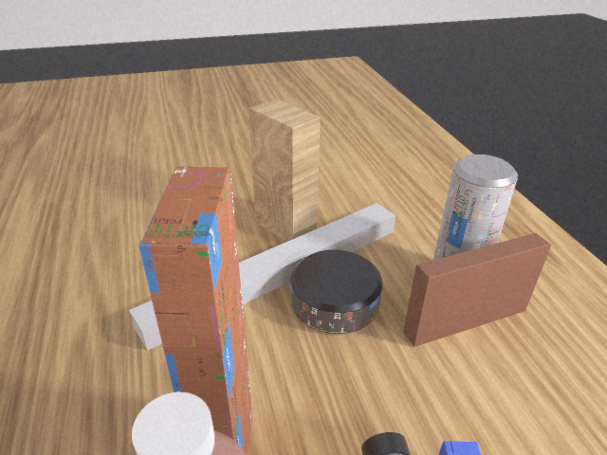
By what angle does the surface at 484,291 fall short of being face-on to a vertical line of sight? 90 deg.
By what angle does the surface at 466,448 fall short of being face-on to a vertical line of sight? 0 deg.
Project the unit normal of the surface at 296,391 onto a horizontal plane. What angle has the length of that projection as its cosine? 90 deg.
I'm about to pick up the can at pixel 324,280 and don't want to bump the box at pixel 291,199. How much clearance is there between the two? 0.053 m.
